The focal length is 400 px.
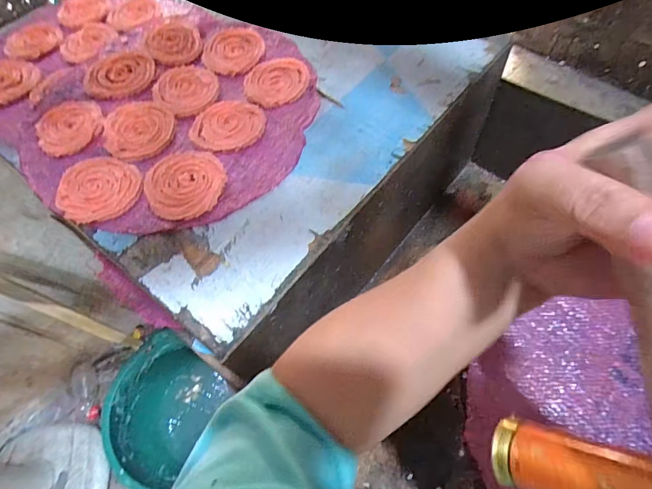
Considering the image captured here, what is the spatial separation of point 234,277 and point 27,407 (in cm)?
126.8

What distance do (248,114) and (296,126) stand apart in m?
0.060

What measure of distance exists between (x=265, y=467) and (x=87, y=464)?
4.283 feet

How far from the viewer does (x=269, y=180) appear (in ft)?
1.398

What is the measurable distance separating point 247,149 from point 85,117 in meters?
0.199

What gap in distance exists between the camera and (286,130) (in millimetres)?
457

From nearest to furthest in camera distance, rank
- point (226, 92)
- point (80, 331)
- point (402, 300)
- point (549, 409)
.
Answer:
1. point (402, 300)
2. point (549, 409)
3. point (226, 92)
4. point (80, 331)

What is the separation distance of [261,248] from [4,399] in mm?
1224

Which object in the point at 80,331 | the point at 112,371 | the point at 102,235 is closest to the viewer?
the point at 102,235

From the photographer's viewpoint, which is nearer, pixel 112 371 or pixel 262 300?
pixel 262 300

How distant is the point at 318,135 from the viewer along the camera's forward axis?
0.453 metres

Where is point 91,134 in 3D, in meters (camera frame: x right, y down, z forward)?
(-0.267, -0.125, 0.455)

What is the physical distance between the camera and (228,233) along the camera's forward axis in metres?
0.398

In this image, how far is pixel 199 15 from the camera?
55.9cm

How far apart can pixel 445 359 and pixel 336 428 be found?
0.247ft

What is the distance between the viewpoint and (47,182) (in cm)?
42.7

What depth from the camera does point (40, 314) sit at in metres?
1.041

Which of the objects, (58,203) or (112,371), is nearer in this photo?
(58,203)

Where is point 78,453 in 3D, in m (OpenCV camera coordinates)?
(-0.730, 0.616, 1.179)

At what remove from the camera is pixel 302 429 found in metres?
0.231

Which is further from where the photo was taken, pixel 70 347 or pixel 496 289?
pixel 70 347

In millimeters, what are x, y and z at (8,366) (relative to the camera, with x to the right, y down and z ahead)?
(-850, 326, 1072)

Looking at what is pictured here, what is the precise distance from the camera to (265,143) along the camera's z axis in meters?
0.449
